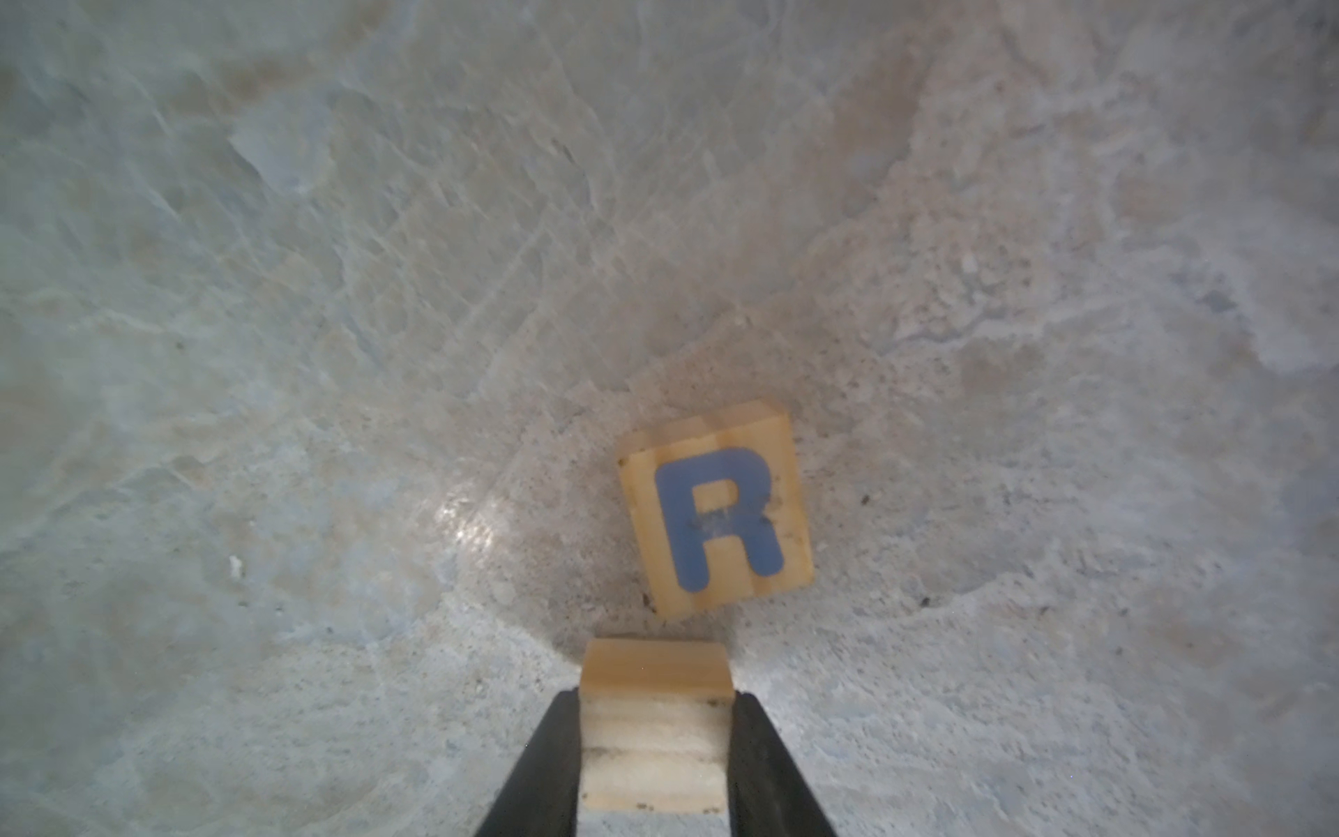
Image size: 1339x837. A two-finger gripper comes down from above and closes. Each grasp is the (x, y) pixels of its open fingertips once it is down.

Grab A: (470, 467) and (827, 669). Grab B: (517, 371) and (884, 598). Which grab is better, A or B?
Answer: B

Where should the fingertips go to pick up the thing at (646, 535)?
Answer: [[584, 528], [846, 461]]

